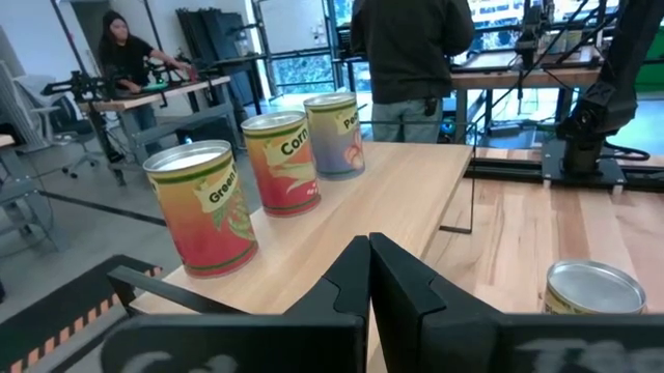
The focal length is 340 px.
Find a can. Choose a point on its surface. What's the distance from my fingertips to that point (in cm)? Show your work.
Where the fingertips would meet: pixel (366, 248), depth ≈ 11.0 cm
Can: pixel (192, 170), depth ≈ 24.3 cm
Ahead = object depth - fingertip depth = 24.3 - 11.0 = 13.3 cm
Right of the fingertips ≈ -11.4 cm
Down from the fingertips ≈ -3.3 cm
Distance = √(ahead² + right² + down²) = √(13.3² + (-11.4)² + (-3.3)²) = 17.8 cm
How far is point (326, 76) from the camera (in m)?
4.728
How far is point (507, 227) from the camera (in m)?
0.538
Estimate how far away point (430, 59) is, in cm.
130.2
